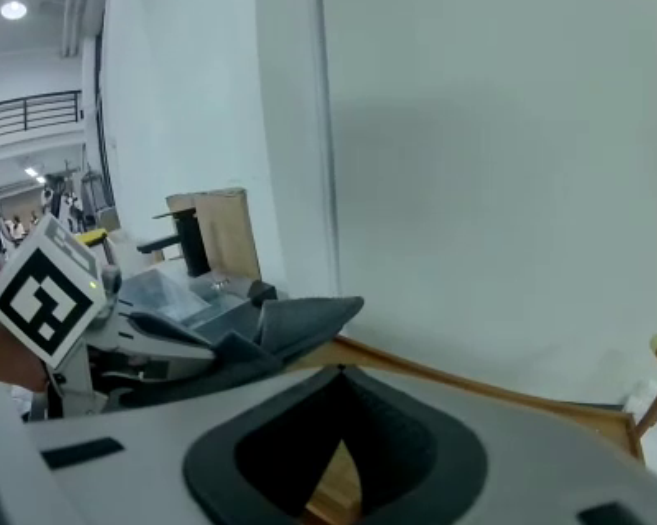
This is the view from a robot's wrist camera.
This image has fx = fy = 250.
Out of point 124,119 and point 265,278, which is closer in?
point 265,278
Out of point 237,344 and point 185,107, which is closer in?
point 237,344
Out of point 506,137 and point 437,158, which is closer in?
point 506,137
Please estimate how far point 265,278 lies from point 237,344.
36.7 centimetres
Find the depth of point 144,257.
132.4 centimetres
